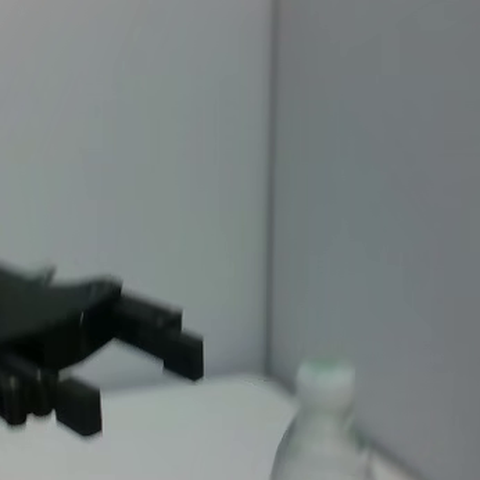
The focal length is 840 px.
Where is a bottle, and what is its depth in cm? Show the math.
Pixel: (321, 479)
Edges: (275, 462), (369, 462)
Size in pixels = 369 - 275 = 94 px
Physical size: about 5.1 cm
Distance = focal length * physical size / size in pixels = 840 * 5.1 / 94 = 45.6 cm
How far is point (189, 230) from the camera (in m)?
0.89
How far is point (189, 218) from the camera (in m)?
0.89
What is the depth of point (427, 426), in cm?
68.7
